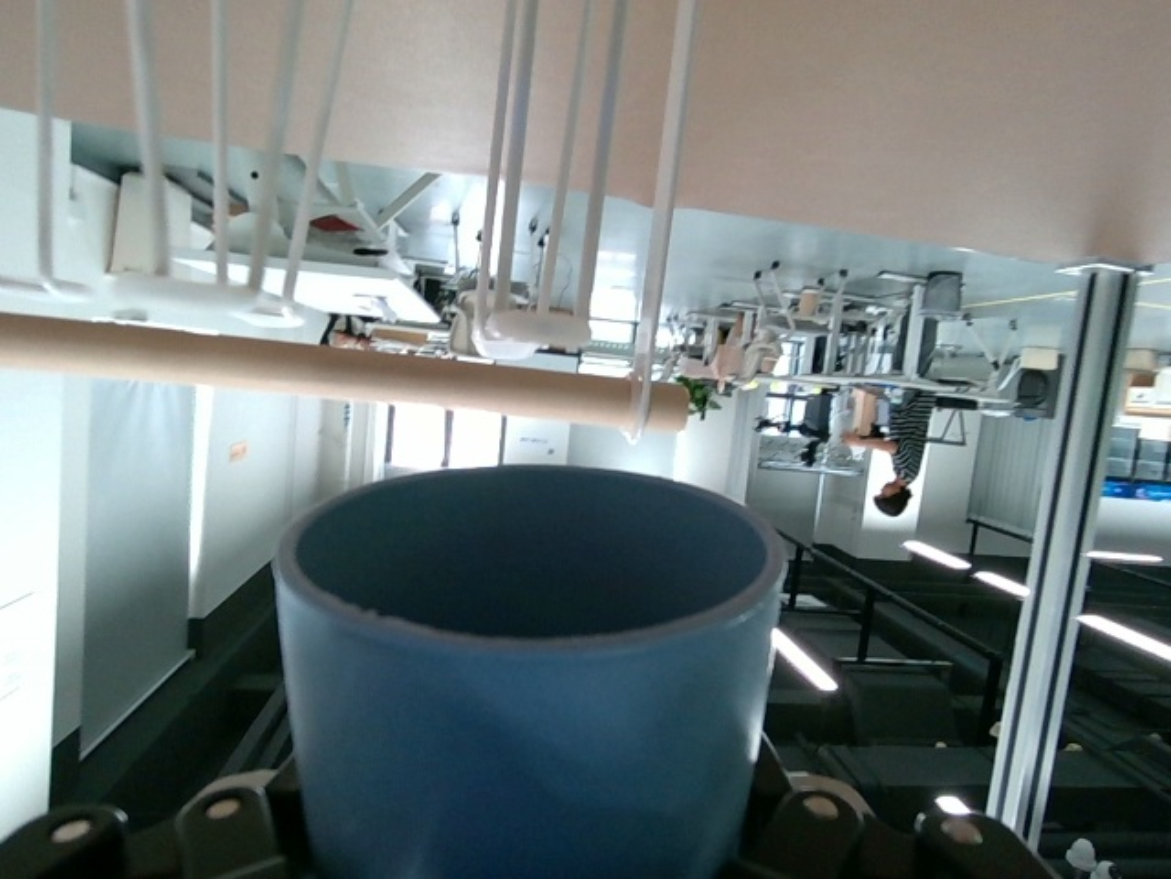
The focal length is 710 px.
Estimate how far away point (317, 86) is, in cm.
42.1
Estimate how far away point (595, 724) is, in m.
0.08
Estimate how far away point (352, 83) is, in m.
0.41
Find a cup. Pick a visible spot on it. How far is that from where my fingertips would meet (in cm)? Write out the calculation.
Where the fingertips would meet: at (546, 715), depth ≈ 16.4 cm
Cup: at (526, 651), depth ≈ 7.6 cm
Ahead = object depth - fingertip depth = 7.6 - 16.4 = -8.8 cm
Right of the fingertips ≈ 0.3 cm
Down from the fingertips ≈ -4.0 cm
Total distance = √(ahead² + right² + down²) = √((-8.8)² + 0.3² + (-4.0)²) = 9.7 cm
